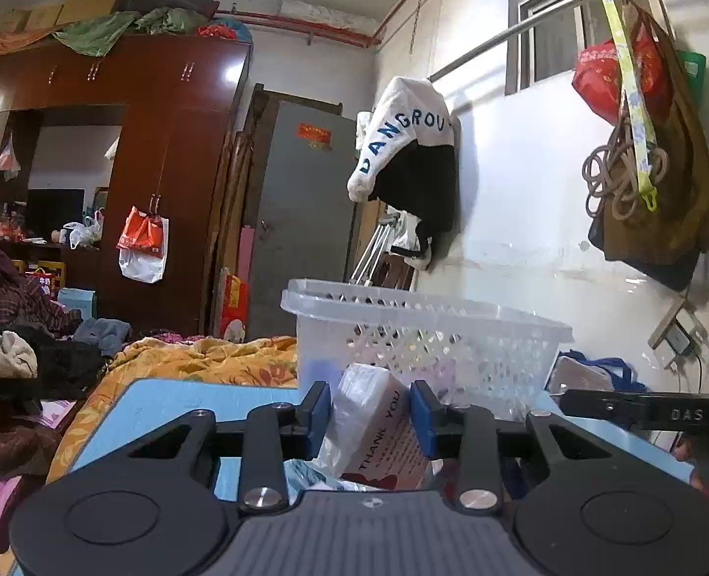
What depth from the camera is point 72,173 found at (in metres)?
2.241

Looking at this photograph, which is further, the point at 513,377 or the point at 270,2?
the point at 270,2

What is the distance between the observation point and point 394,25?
94.13 inches

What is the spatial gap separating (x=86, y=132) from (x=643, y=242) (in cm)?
346.6

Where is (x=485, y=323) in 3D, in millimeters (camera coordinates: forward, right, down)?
(289, 108, 29)

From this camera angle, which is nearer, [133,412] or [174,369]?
[133,412]

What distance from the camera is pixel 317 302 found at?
274mm

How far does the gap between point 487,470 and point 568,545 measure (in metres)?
0.026

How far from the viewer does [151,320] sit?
2201mm

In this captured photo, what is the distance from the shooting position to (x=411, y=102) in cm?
138.5

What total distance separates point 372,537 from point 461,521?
0.015m

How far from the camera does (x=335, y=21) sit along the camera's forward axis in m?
2.638

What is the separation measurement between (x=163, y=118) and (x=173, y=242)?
87.0 cm

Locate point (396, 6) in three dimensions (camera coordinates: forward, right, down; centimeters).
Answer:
(214.3, 29.2, -213.4)

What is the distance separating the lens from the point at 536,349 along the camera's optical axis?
0.305m

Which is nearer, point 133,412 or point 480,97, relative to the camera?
point 133,412

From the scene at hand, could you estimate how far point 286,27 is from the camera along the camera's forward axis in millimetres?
2576

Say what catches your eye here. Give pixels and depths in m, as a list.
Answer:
- THANK YOU packet (382,424): 0.123 m
